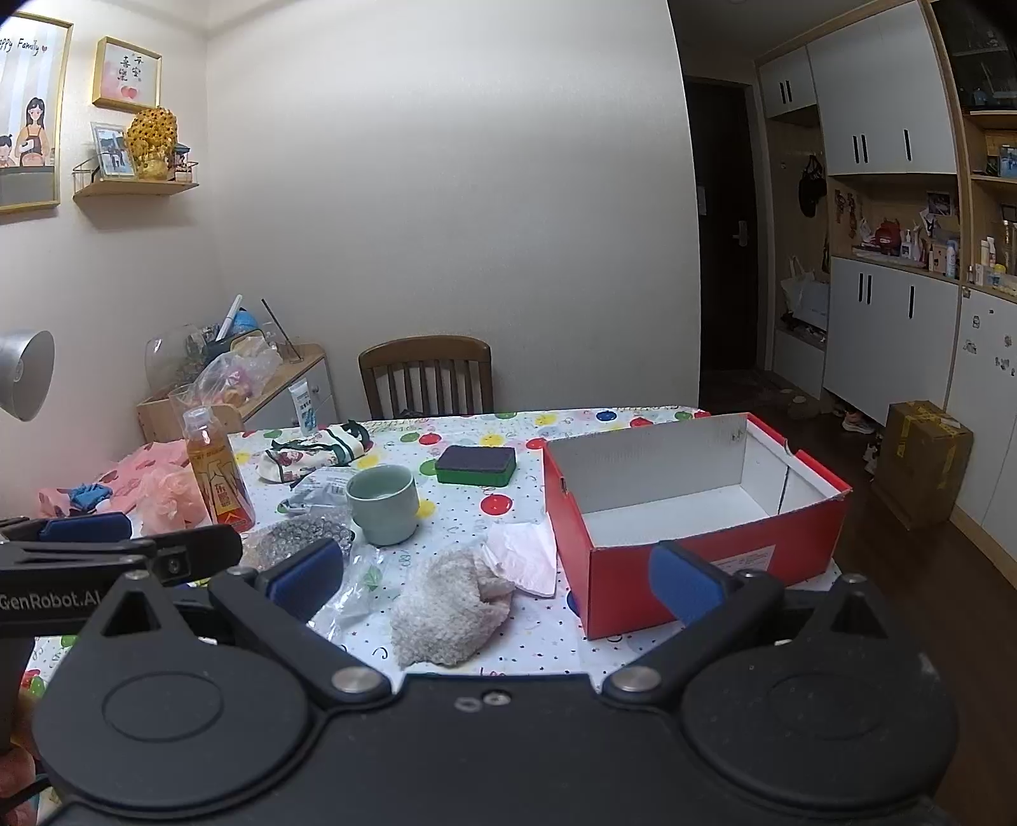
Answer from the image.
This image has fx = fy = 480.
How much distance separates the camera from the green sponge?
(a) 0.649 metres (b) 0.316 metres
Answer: (a) 0.649 metres
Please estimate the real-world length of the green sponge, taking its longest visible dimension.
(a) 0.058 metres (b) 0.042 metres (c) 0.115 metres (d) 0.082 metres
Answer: (c) 0.115 metres
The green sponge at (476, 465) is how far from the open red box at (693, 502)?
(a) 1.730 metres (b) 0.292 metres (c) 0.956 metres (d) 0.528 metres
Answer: (b) 0.292 metres
